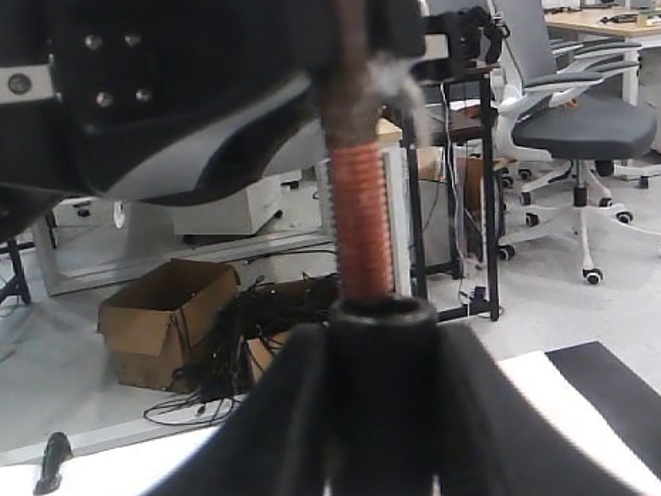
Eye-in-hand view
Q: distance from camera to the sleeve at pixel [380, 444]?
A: 0.108 m.
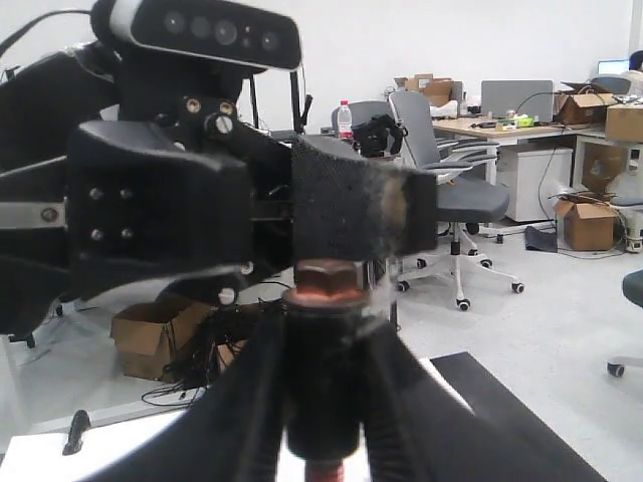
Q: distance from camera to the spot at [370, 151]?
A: 2.089 m.
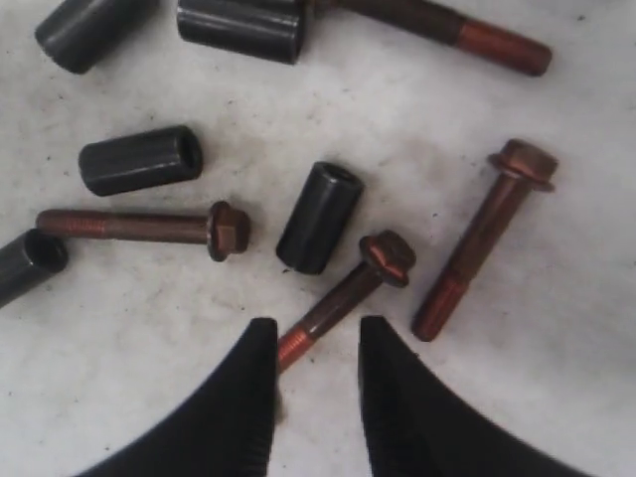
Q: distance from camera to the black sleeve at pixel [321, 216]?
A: 0.150 m.
